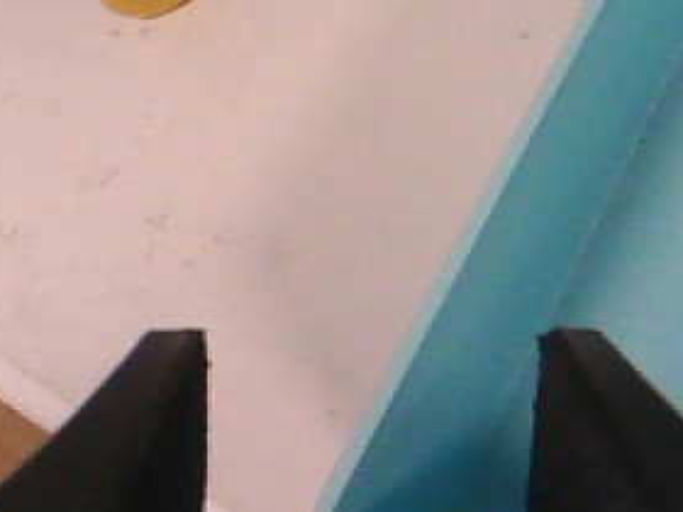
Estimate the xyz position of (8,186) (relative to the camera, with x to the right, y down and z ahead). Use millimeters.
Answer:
(-116, -24, 421)

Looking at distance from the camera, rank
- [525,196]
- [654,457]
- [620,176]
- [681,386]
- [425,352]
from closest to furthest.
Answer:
1. [654,457]
2. [425,352]
3. [525,196]
4. [681,386]
5. [620,176]

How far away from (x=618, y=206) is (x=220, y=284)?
130 millimetres

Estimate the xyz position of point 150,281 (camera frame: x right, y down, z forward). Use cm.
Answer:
(-6.3, 0.8, 40.2)

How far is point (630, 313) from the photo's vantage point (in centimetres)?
36.1

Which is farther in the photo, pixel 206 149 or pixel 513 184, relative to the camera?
pixel 206 149

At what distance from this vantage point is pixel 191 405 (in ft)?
0.347

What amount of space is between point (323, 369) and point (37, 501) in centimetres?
30.0

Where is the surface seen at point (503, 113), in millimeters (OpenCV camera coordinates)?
(55, -48, 400)

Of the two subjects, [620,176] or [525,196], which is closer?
[525,196]

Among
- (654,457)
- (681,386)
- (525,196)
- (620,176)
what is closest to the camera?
(654,457)

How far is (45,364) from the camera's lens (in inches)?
15.69

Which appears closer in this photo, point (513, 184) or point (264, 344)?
point (513, 184)

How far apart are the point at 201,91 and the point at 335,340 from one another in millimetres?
104

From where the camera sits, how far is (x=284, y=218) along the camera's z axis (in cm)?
40.1

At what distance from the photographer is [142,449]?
0.090 m

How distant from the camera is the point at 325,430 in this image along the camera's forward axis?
37.7 cm

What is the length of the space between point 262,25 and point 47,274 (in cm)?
11.4

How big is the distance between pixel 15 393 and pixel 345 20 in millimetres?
167

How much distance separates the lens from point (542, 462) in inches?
4.41

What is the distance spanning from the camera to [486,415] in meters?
0.347

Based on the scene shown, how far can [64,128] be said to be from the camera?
42.5 cm

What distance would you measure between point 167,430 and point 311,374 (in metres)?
0.286
